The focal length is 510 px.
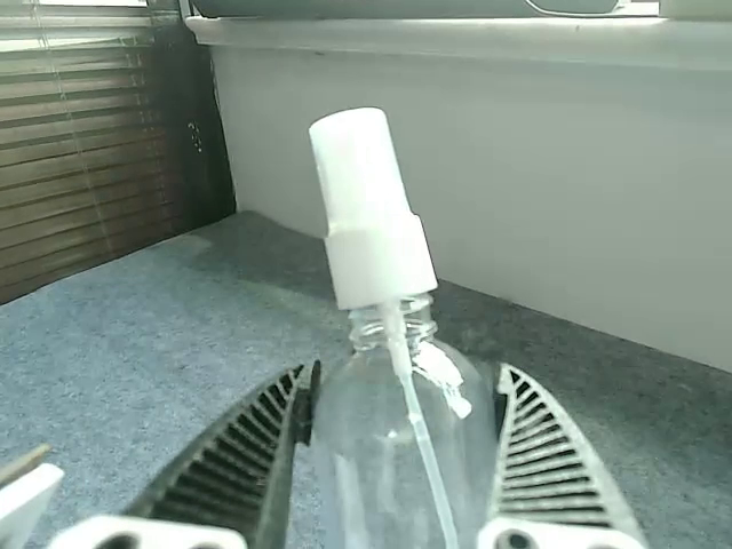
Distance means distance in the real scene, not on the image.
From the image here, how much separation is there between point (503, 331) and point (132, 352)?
35.7 centimetres

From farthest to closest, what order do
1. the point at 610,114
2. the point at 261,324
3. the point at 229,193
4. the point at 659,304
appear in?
the point at 229,193 > the point at 261,324 > the point at 659,304 > the point at 610,114

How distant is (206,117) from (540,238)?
1.624ft

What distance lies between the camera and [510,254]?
524 mm

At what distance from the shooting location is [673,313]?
1.458ft

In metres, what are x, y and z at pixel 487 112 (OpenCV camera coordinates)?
(0.101, -0.151, 0.479)

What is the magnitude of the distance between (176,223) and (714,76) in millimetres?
655

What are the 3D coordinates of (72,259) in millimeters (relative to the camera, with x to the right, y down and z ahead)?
(-389, -21, 657)

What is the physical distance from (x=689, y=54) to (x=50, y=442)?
538 mm

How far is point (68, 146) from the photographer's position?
2.022 ft

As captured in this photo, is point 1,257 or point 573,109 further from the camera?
point 1,257

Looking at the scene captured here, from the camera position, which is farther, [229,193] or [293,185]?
[229,193]

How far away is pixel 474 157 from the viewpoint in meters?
0.51

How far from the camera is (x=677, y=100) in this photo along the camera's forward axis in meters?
0.38

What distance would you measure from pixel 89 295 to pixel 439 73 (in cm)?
45.5

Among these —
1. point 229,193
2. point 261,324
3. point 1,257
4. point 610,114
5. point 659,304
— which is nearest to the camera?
point 610,114

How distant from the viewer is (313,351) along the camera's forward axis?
484 mm

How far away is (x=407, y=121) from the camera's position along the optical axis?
539 mm

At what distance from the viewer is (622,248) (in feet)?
1.48

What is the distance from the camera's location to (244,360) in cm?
47.6

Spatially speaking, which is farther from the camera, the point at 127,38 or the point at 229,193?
the point at 229,193

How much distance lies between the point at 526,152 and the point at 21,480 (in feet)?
1.48

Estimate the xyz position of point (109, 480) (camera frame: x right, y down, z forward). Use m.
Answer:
(-0.191, 0.145, 0.365)
